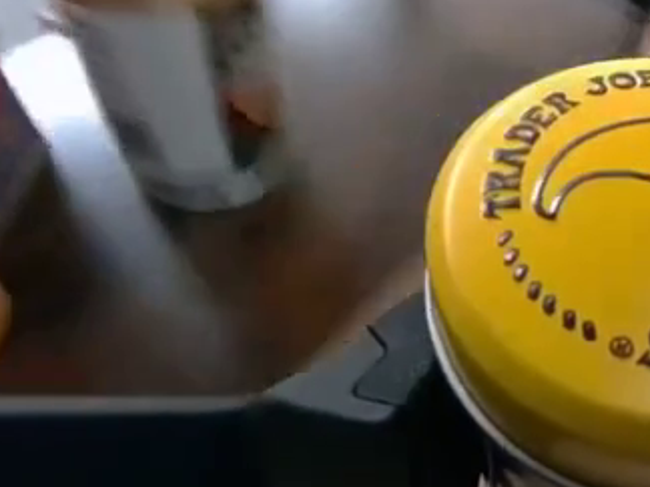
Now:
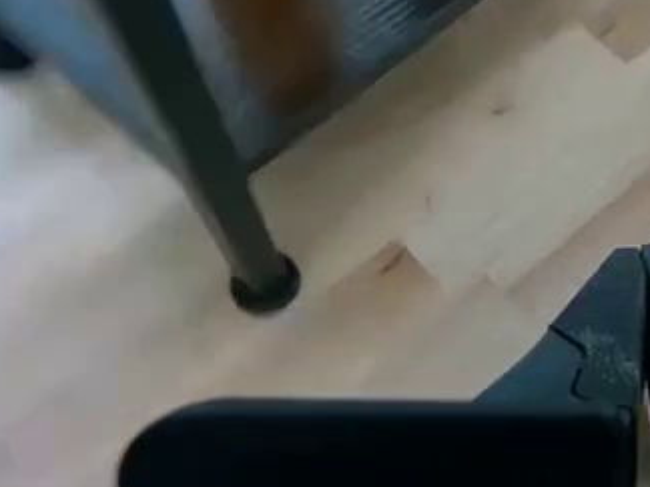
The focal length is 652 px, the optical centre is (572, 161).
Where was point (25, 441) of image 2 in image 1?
out of view
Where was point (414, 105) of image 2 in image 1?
hidden
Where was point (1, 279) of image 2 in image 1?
out of view
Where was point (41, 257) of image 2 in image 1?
out of view
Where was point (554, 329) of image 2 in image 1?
on the gripper
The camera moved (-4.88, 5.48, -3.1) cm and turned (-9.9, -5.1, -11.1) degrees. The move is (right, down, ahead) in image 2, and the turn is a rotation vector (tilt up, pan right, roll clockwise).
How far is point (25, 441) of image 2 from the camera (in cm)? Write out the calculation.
In image 1: out of view, so can't triangulate
Depth by eye ≈ 24.7 cm
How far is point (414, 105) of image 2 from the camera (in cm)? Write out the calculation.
In image 1: hidden, so can't triangulate
Depth by eye ≈ 36.3 cm
